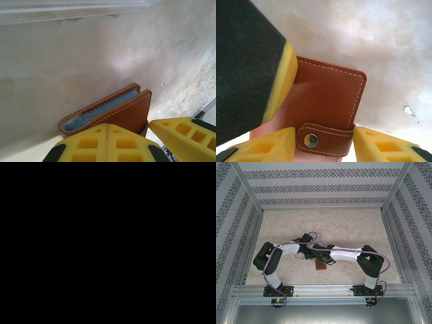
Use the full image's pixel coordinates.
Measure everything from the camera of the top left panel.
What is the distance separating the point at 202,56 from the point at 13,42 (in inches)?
9.36

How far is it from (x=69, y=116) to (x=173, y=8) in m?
0.115

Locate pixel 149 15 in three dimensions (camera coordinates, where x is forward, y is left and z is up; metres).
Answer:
(0.094, -0.031, 0.047)

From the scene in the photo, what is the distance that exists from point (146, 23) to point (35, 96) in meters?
0.087

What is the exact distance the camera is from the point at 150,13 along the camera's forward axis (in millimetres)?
93

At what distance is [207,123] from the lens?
4.39 inches

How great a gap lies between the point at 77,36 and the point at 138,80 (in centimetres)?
7.3

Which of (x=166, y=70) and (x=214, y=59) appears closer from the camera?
(x=166, y=70)

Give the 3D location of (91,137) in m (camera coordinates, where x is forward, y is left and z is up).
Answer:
(0.071, 0.008, -0.030)

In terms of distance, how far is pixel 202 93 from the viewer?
32.3 cm

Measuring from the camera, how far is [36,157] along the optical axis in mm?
87

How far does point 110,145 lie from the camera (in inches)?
2.46

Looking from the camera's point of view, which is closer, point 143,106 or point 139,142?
point 139,142

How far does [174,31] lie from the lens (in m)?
0.123

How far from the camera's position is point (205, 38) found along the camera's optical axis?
0.582 feet

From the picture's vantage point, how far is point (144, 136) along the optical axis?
13.2 cm

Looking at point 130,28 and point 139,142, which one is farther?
point 130,28

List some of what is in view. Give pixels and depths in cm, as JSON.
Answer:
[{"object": "holder", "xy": [114, 109], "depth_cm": 9.4}]
